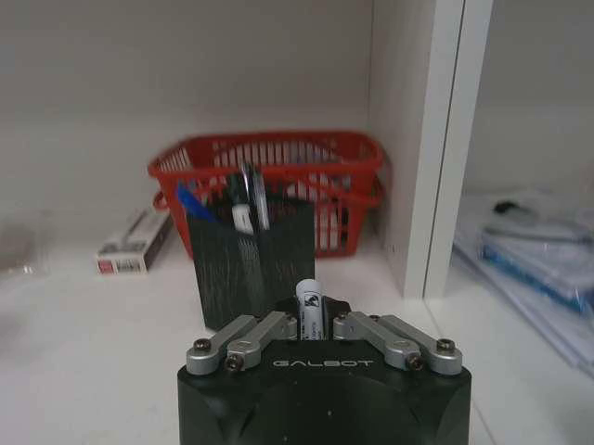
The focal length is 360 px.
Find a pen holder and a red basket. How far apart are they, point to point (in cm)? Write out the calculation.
Pen holder: pixel (246, 273), depth ≈ 25.5 cm
Red basket: pixel (327, 169), depth ≈ 34.3 cm
Gap across the image ≈ 10.8 cm
Depth gap = 34.3 - 25.5 = 8.8 cm
Straight-line distance = √(gap across the image² + depth gap²) = √(10.8² + 8.8²) = 13.9 cm
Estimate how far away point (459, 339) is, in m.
0.29
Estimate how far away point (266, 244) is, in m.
0.24
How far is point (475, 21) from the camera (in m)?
0.24
